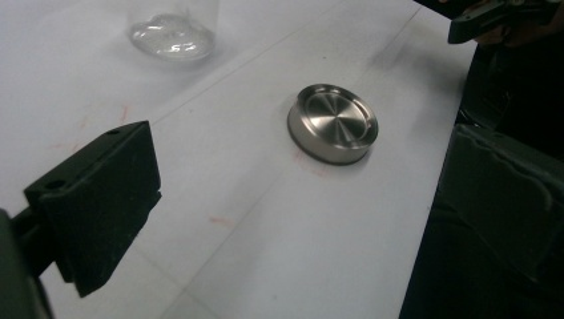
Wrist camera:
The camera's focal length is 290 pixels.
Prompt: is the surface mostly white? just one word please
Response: yes

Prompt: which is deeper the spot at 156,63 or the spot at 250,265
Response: the spot at 156,63

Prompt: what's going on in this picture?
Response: a round, shiny metal object sits on a white surface between dark gripper jaws, with part of a clear container near the top.

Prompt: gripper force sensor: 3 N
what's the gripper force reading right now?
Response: the gripper force reading is 3 N.

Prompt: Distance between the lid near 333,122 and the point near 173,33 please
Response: 17.2 cm

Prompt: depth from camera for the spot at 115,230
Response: 6.9 cm

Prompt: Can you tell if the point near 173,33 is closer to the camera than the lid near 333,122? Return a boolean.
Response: false

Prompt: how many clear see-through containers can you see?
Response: there is one clear container.

